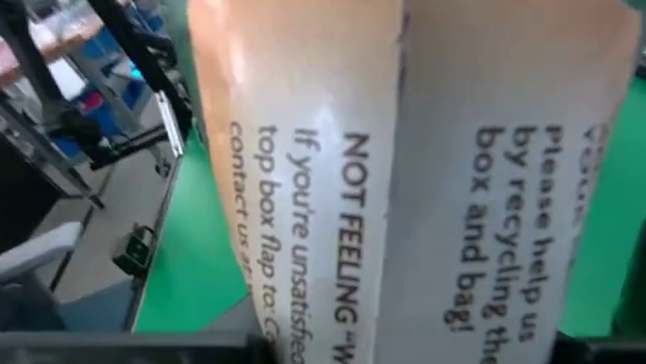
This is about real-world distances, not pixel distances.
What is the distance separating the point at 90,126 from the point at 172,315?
0.635 m

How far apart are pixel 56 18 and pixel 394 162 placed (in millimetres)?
3262

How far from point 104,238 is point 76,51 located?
3.813 feet

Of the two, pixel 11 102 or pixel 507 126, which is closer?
pixel 507 126

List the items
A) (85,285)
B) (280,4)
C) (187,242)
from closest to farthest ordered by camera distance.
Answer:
(280,4) → (187,242) → (85,285)

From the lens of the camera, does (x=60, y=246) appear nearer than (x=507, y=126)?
No

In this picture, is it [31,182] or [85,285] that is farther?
[31,182]

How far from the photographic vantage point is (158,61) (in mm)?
884

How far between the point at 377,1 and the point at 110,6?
2.961 feet

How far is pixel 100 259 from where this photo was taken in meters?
2.335

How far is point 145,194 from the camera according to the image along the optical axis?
273.3cm

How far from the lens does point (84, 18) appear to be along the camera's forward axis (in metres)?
2.390

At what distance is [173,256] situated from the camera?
601 mm

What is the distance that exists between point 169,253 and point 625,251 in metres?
0.572

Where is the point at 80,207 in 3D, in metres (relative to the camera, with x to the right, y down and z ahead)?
(-1.794, 0.189, 2.893)

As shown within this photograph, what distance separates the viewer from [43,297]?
89.1 cm

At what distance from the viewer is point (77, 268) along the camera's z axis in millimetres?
2366

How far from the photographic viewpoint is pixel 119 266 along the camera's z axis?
569mm

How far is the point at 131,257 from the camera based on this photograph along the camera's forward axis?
0.572 meters

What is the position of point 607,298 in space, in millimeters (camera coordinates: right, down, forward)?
(237, 97, 327)

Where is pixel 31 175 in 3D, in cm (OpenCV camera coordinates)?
(-218.9, -4.6, 291.7)

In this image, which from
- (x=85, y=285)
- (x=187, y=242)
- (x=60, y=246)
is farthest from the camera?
(x=85, y=285)

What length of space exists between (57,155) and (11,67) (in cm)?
61.7
